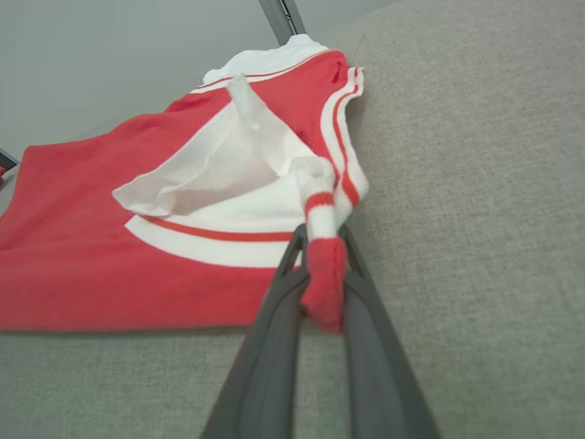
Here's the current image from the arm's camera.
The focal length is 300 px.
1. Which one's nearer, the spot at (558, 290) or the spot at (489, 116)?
The spot at (558, 290).
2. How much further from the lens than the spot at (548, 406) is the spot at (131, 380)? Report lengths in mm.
74 mm.
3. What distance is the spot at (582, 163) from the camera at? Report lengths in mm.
114 mm.
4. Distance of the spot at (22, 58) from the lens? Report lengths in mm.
729 mm.
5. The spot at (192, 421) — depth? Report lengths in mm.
131 mm.
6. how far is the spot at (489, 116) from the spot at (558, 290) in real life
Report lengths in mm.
99 mm.
